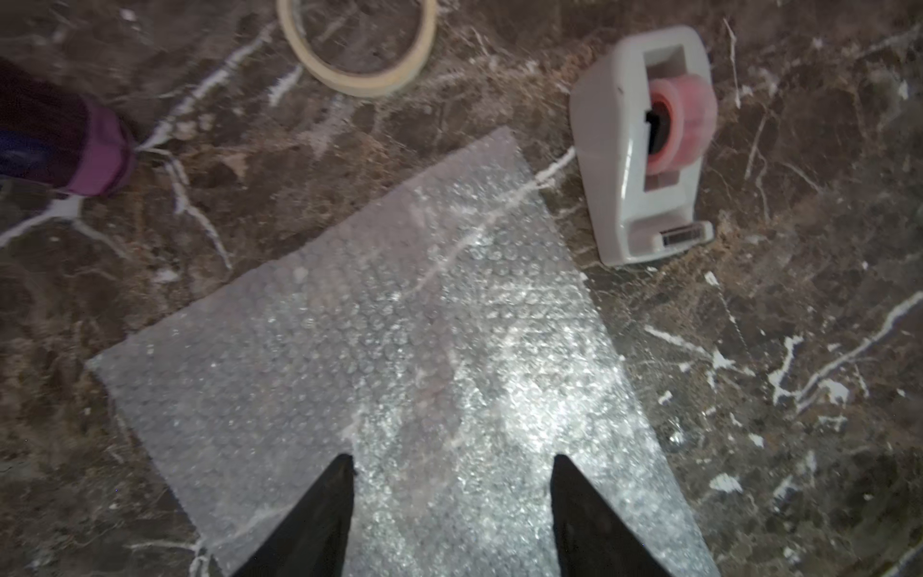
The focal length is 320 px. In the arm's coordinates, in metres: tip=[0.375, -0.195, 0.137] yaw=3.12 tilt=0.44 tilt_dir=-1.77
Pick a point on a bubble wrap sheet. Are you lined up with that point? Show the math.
Bubble wrap sheet: at (415, 347)
Going straight down, the gripper lands at: (436, 361)
Gap right in the picture: about -0.014 m
Gap up in the picture: about 0.009 m
Picture right, in the arm's axes = (cos(yaw), sin(yaw)) = (cos(3.12), sin(3.12)) = (-1.000, 0.022)
Picture up, in the arm's axes = (-sin(yaw), cos(yaw)) = (-0.022, -1.000)
Move = gap right * picture right + gap up * picture up = -0.014 * (-1.000, 0.022) + 0.009 * (-0.022, -1.000) = (0.014, -0.009) m
Target = tip + move = (0.375, -0.195) + (0.014, -0.009) = (0.389, -0.204) m
Length of the move = sqrt(0.014^2 + (-0.009)^2) = 0.017 m
Lined up (within 0.02 m)? 0.017 < 0.02, so yes
